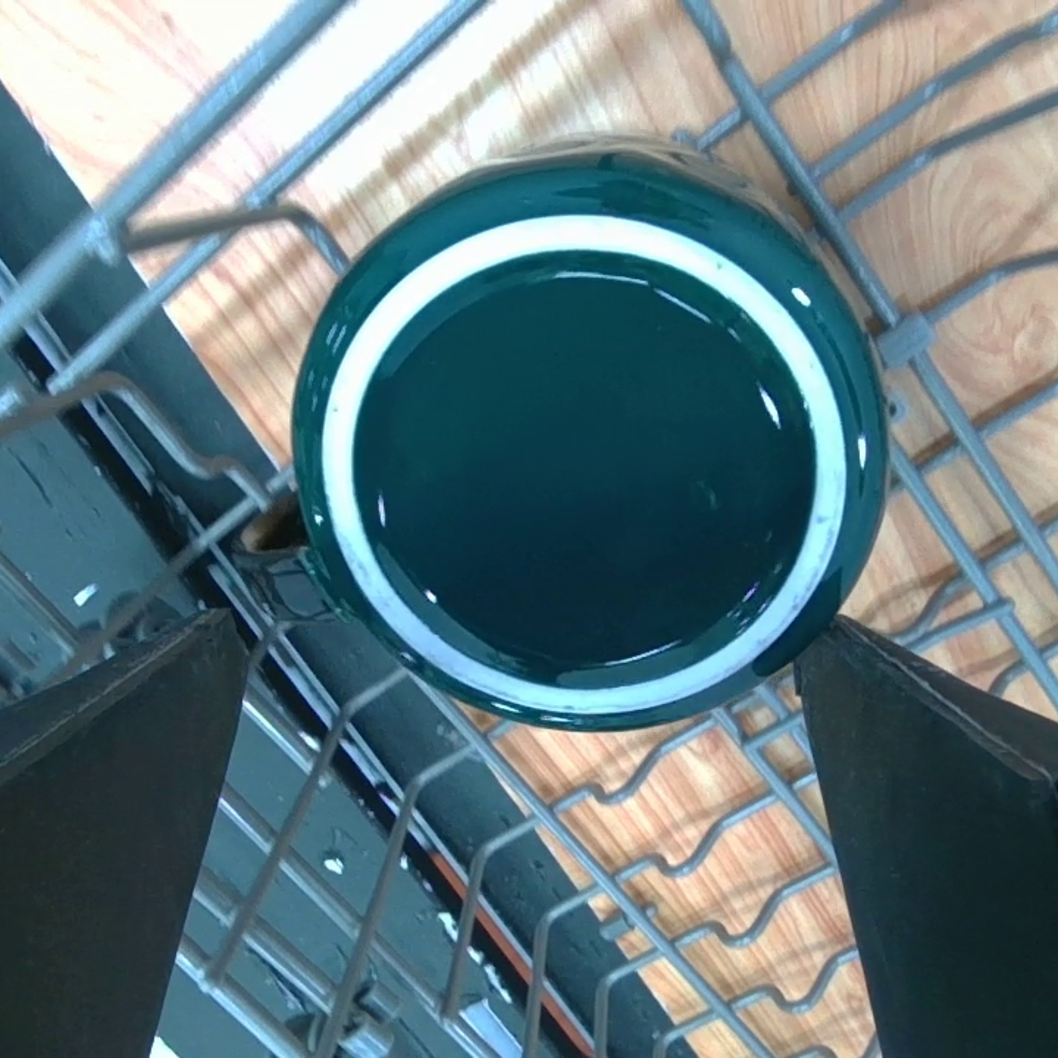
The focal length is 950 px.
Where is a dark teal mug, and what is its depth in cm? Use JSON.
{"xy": [588, 431], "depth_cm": 12.4}
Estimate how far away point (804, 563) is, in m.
0.13
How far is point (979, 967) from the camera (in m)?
0.09
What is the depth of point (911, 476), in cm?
21.1
